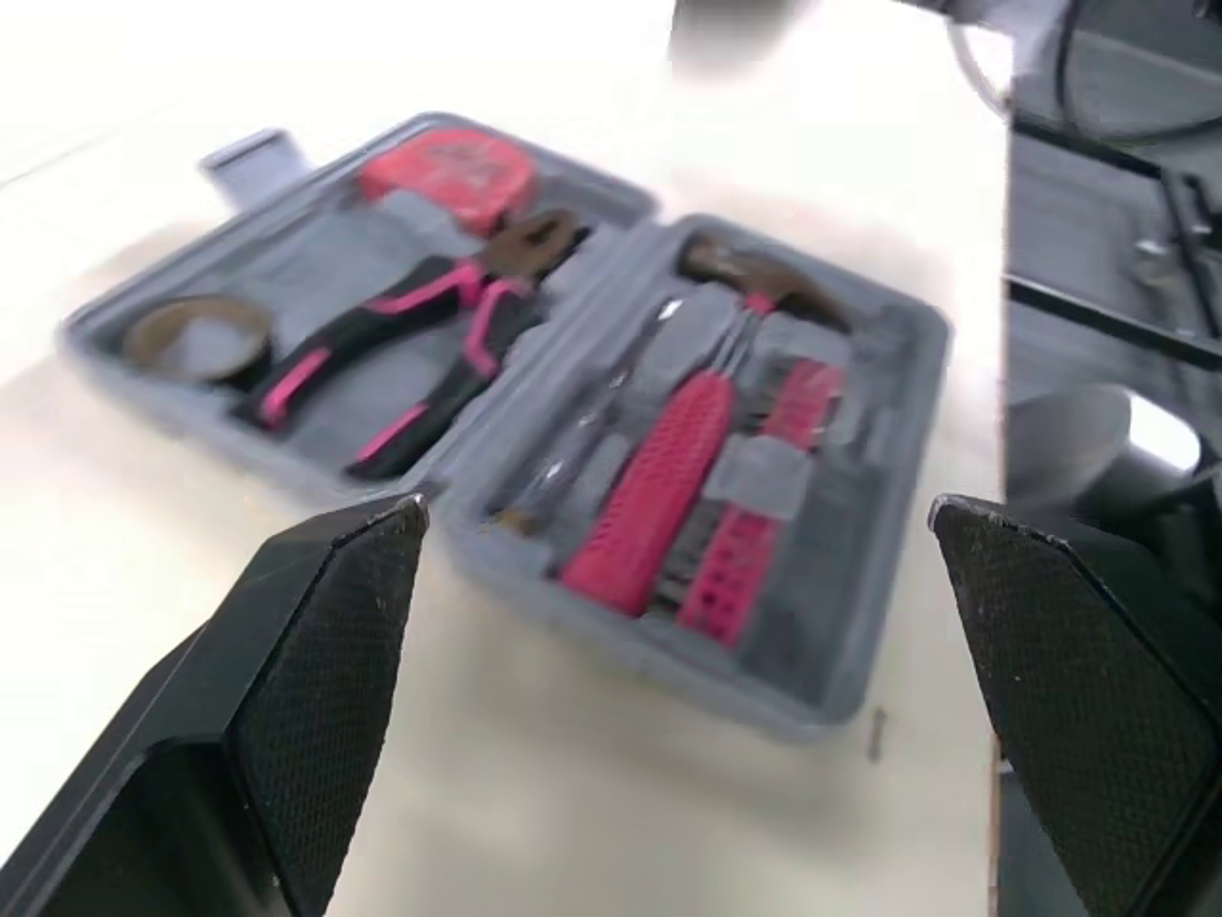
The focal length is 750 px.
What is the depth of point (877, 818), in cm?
18.4
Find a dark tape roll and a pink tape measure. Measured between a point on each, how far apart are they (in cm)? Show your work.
Dark tape roll: at (197, 335), depth ≈ 23.6 cm
Pink tape measure: at (447, 169), depth ≈ 30.7 cm
Difference in the image plane ≈ 10.2 cm
Depth difference = 30.7 − 23.6 = 7.1 cm
Distance = √(difference in the image plane² + depth difference²) = √(10.2² + 7.1²) = 12.4 cm
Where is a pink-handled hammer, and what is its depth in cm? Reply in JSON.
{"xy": [659, 488], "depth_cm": 22.1}
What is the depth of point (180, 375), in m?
0.221
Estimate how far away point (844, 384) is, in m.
0.269
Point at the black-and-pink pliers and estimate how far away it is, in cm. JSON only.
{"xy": [493, 333], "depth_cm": 25.1}
